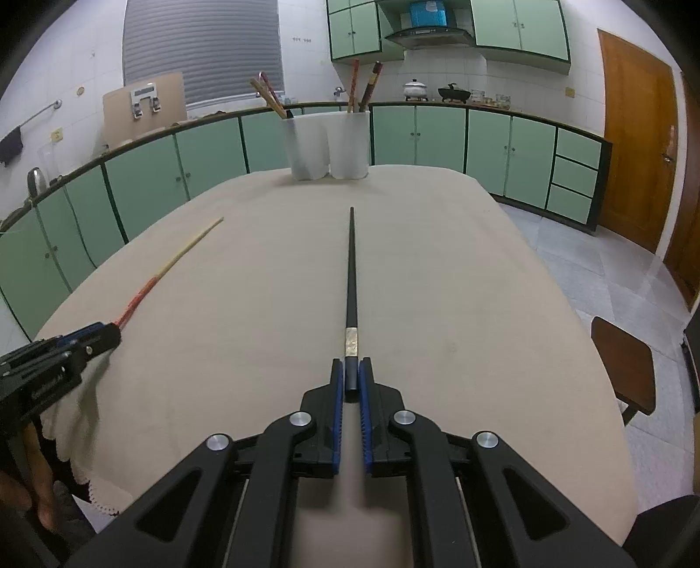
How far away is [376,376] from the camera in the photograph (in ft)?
0.432

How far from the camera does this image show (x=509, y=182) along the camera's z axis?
1.729m

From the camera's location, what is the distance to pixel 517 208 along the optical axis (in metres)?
1.781

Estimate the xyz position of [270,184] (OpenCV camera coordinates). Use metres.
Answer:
(-0.152, -0.215, 0.465)

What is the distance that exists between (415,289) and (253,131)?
1.755m

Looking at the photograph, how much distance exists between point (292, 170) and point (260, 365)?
1.410 ft

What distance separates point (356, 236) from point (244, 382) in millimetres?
175

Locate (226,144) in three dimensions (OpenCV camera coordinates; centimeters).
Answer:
(-75.4, -93.2, 132.3)

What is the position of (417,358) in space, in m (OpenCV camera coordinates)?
(0.036, 0.032, 0.138)

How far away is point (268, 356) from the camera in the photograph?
14.5 cm

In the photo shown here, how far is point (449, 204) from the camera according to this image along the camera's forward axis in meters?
0.327

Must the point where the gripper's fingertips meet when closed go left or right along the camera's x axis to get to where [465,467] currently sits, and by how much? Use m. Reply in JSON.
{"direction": "right", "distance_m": 0.032}

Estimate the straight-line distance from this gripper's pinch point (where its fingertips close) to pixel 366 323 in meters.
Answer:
0.040

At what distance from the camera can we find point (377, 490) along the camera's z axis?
0.086 m

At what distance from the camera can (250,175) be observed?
57.0 cm

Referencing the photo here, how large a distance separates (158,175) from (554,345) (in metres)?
1.661

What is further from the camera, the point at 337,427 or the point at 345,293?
the point at 345,293

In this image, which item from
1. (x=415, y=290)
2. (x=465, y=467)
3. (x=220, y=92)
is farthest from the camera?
(x=220, y=92)

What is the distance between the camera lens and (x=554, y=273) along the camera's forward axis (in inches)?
42.09

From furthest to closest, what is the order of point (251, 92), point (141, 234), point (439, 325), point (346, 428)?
point (251, 92) → point (141, 234) → point (439, 325) → point (346, 428)

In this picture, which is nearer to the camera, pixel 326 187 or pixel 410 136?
pixel 326 187

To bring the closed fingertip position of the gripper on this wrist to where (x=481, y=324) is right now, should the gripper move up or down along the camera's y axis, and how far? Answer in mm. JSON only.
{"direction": "up", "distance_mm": 20}

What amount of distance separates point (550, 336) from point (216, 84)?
8.061 feet

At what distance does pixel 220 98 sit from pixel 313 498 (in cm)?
243.1

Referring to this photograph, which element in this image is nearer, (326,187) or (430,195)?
(430,195)

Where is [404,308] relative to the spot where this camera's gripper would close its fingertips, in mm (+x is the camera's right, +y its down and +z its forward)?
(34, -29, 41)

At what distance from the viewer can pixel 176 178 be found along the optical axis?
3.854 ft
